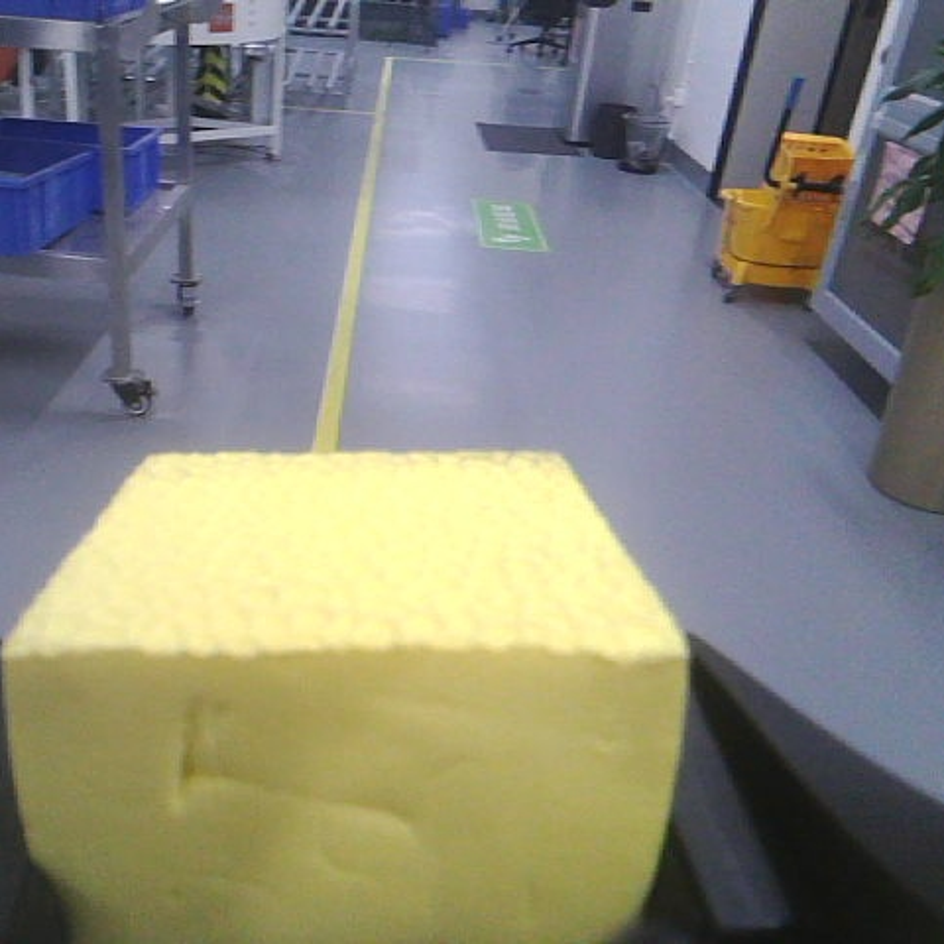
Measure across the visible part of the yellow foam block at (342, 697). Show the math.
Real span ≈ 5.5 cm
Edges: (4, 697), (687, 697)
Apparent span = 687 − 4 = 683 px
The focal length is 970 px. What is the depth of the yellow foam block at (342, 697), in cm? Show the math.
Depth = focal length × real span ÷ apparent span = 970 × 5.5 ÷ 683 = 7.8 cm
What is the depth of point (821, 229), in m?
3.022
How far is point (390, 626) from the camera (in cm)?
7.9
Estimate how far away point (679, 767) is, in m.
0.096
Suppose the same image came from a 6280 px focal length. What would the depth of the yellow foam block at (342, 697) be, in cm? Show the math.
Depth = focal length × real span ÷ apparent span = 6280 × 5.5 ÷ 683 = 50.6 cm
